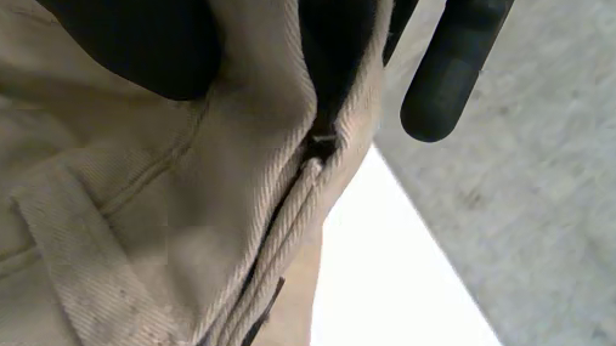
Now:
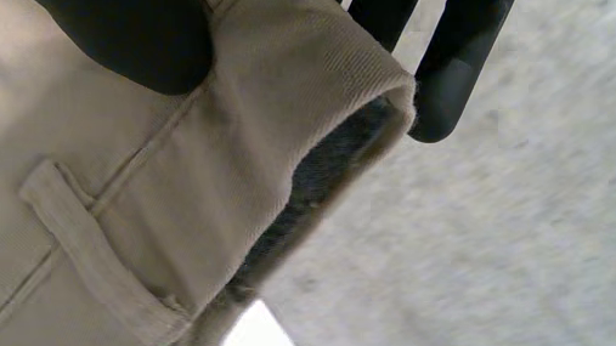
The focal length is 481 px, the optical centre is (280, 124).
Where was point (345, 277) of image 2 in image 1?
[521, 199]
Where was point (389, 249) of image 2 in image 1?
[580, 174]
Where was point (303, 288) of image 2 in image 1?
[470, 205]
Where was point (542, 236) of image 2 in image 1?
out of view
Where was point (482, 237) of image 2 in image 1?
out of view
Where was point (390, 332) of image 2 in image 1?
[568, 261]
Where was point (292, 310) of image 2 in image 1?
[452, 227]
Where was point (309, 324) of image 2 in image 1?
[470, 244]
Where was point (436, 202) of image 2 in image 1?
out of view
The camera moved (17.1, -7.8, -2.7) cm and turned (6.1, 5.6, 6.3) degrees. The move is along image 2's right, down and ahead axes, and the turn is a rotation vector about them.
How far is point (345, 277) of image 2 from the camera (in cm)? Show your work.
In image 1: (521, 199)
Lens distortion: small
Without the rotation = (521, 199) rotated by (-6.1, -5.6, -6.3) degrees = (478, 224)
Disparity in x = 478 − 345 = 133 px
Pixels from centre = 478 − 280 = 198 px
Depth = (focal length × move right − pixels from centre × move ahead) ÷ disparity = (481 × 17.1 − 198 × (-2.7)) ÷ 133 = (8225.1 − (-534.6)) ÷ 133 = 8759.7 ÷ 133 = 65.9 cm
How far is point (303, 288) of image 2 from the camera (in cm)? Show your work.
In image 1: (470, 205)
Lens distortion: small
Without the rotation = (470, 205) rotated by (-6.1, -5.6, -6.3) degrees = (431, 236)
Disparity in x = 431 − 303 = 128 px
Pixels from centre = 431 − 280 = 151 px
Depth = (focal length × move right − pixels from centre × move ahead) ÷ disparity = (481 × 17.1 − 151 × (-2.7)) ÷ 128 = (8225.1 − (-407.7)) ÷ 128 = 8632.8 ÷ 128 = 67.4 cm
